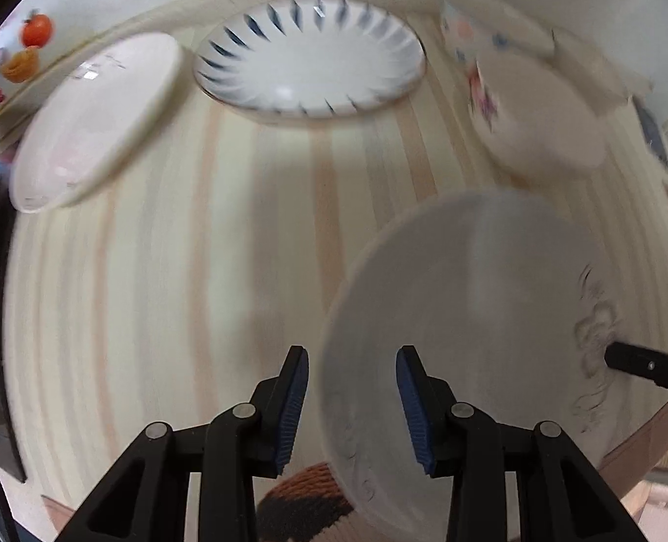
How much distance separates the camera from the spot at pixel x=251, y=231? 15.1 cm
Camera distance of the spot at pixel x=279, y=334? 13.8 cm
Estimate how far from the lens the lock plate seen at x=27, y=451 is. Not in view
At which pixel can you see a blue-petal plate, and how far away, in cm? x=310, y=65, 18.8 cm
